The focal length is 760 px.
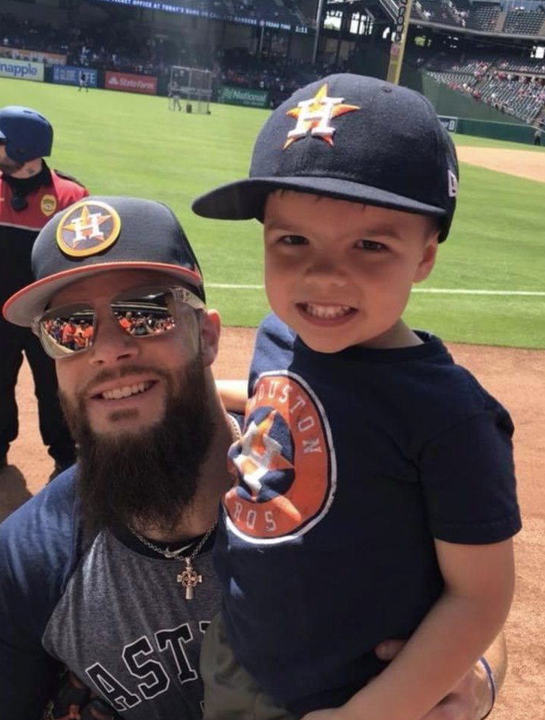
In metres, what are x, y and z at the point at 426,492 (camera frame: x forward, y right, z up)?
(1.71, 0.34, -0.30)

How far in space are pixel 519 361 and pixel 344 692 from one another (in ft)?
24.0

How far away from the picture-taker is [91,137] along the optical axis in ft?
76.0

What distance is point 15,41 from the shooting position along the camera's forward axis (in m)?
57.4

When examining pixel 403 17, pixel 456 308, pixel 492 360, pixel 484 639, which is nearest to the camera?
pixel 484 639

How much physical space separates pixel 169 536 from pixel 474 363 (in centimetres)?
675

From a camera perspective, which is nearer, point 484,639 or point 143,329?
point 484,639

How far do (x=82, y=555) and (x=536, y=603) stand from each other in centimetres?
349

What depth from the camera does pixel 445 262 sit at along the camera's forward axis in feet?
42.8

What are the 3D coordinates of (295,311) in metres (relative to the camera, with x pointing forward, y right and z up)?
(1.88, 0.06, 0.12)

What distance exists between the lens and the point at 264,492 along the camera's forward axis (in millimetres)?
1863

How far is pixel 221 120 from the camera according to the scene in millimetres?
37941

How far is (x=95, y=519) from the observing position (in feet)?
6.70

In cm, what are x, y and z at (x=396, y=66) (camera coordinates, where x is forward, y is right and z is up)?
(3607, 590, 1396)

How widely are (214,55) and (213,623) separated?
70.8 metres

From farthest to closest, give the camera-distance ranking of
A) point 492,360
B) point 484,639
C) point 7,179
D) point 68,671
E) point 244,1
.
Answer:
1. point 244,1
2. point 492,360
3. point 7,179
4. point 68,671
5. point 484,639

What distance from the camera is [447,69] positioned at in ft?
215

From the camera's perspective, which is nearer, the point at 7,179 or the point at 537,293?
the point at 7,179

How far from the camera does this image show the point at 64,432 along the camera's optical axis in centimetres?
575

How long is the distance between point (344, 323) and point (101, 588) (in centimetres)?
94

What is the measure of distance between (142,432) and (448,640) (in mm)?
1013

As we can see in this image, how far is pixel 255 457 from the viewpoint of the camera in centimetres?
194

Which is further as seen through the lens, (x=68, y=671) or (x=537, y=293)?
(x=537, y=293)
